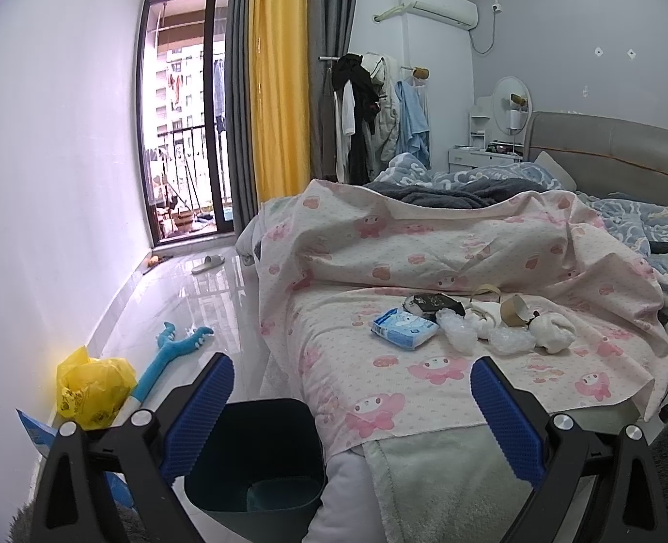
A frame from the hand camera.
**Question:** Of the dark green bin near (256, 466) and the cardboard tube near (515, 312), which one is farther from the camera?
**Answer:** dark green bin

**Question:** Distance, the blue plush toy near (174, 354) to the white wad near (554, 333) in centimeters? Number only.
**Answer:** 116.9

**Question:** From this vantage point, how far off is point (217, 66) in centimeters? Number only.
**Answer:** 182.9

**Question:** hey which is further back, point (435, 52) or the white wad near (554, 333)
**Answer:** point (435, 52)

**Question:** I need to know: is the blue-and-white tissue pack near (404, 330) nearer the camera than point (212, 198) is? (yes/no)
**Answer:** yes

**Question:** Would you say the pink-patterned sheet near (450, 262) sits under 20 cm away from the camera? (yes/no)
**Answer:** no

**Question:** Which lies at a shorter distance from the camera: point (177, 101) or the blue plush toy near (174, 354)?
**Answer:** blue plush toy near (174, 354)

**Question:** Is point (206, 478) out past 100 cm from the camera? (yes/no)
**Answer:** no

